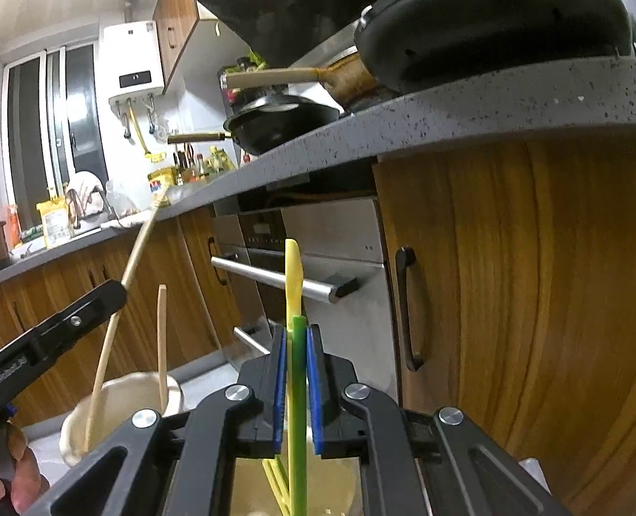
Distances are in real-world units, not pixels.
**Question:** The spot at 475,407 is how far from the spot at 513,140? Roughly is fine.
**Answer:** 11 in

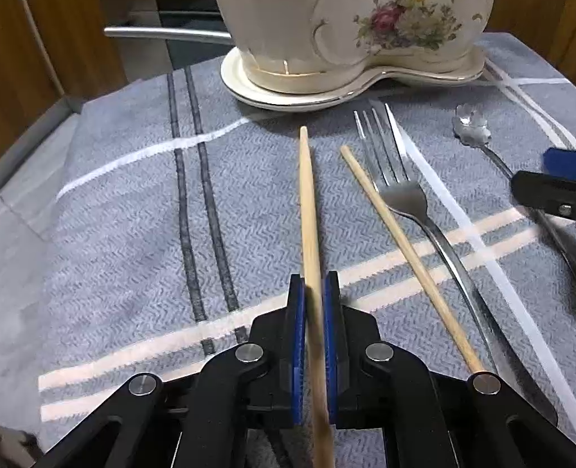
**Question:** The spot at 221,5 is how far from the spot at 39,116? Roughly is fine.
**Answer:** 49 in

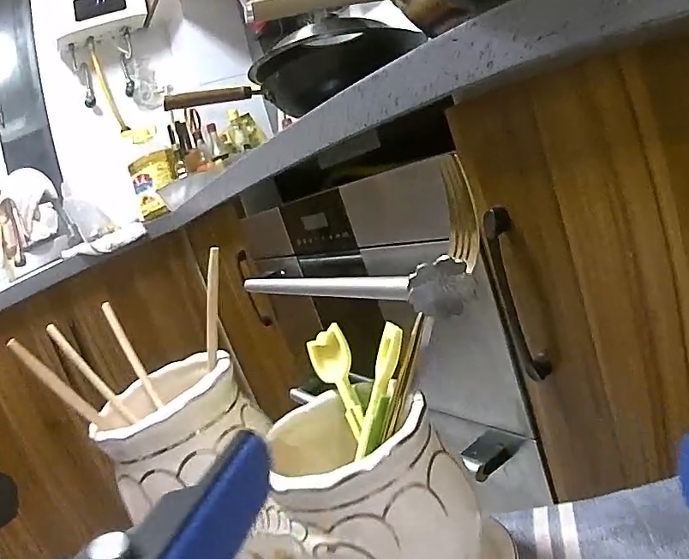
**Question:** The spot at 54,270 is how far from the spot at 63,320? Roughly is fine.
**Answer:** 5 in

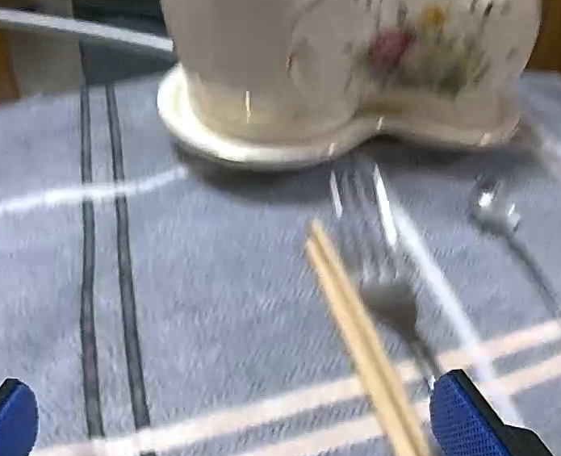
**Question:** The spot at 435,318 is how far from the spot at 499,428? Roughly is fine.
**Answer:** 3 in

